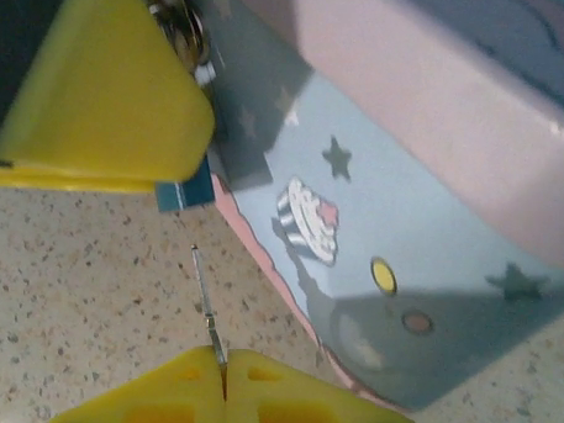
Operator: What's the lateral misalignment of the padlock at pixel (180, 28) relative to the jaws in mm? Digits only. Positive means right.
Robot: -9
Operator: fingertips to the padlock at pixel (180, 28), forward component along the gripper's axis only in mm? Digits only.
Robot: 35
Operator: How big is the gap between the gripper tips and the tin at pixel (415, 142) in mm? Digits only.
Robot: 59
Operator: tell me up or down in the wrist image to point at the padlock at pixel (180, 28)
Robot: up
